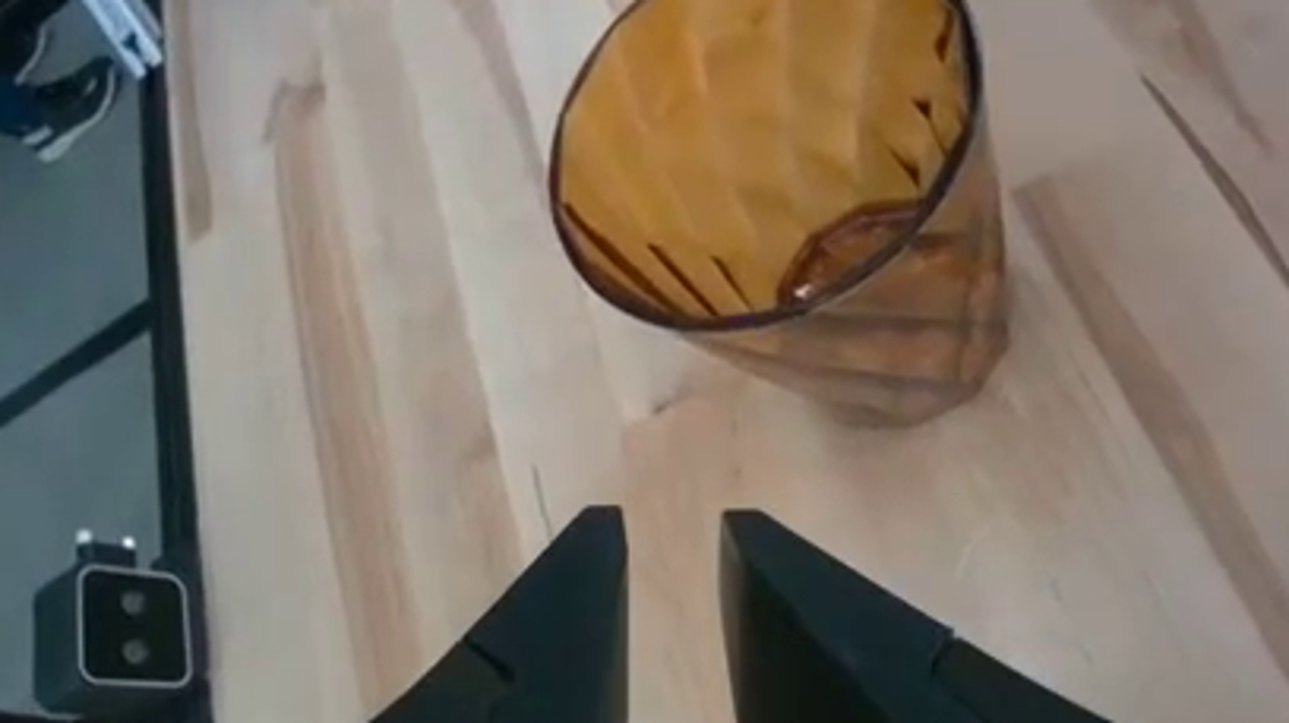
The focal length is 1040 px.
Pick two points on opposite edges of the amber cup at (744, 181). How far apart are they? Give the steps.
Actual span: about 8.6 cm
Edges: (550, 198), (994, 161)
Span in the image = sqrt((994 - 550)^2 + (198 - 161)^2) = 446 px
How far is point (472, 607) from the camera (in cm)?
33.4
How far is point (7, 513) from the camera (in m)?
1.934
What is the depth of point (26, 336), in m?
2.090
